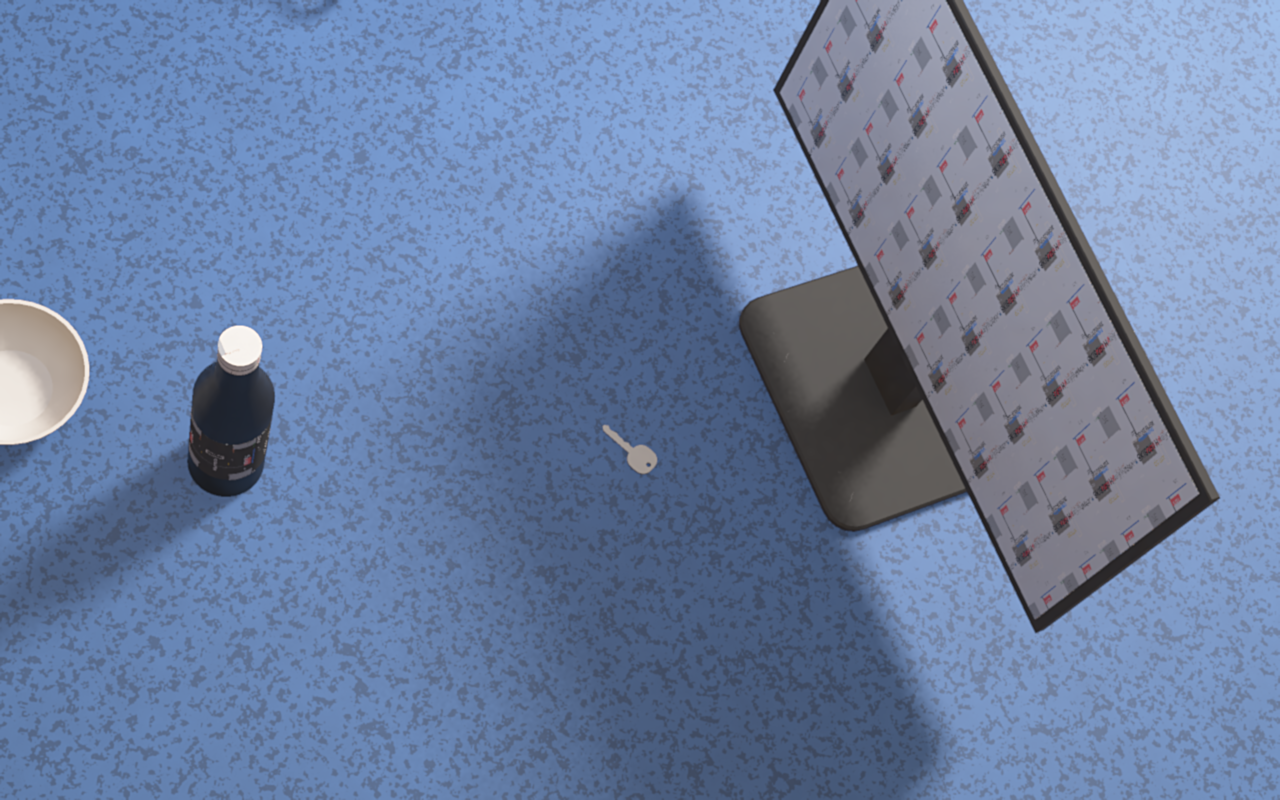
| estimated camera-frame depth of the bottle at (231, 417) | 1.61 m |
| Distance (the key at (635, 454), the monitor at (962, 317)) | 0.30 m |
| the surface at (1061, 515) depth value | 1.65 m |
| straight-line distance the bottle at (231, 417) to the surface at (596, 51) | 0.55 m |
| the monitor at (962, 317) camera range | 1.70 m |
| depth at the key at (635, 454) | 1.83 m |
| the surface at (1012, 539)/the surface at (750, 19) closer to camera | the surface at (1012, 539) |
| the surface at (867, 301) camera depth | 1.93 m |
